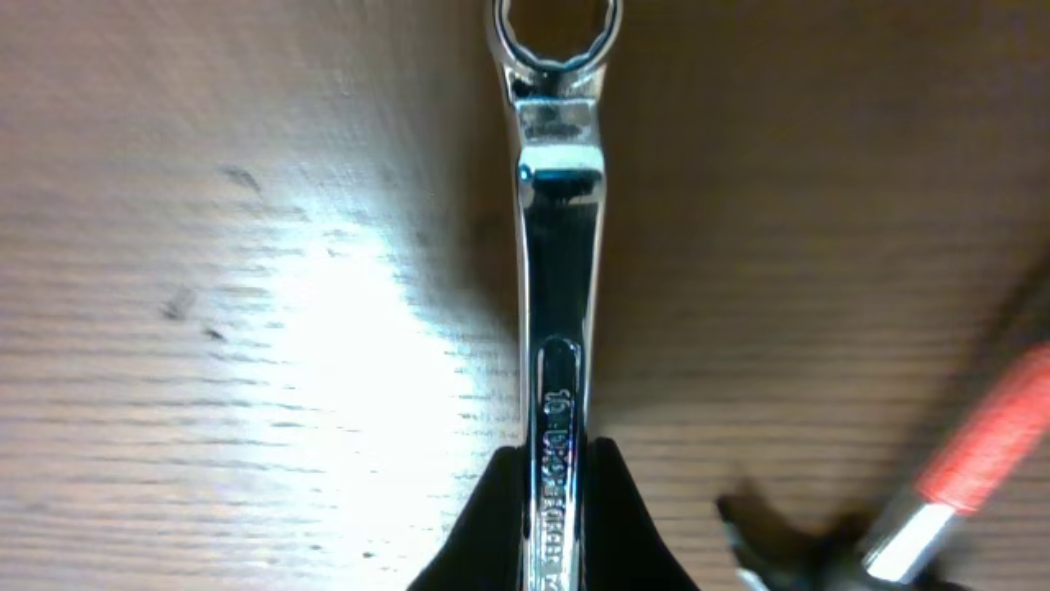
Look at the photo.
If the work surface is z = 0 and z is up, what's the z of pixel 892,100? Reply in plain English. It's 0mm up.
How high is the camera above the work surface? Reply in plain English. It's 87mm up.
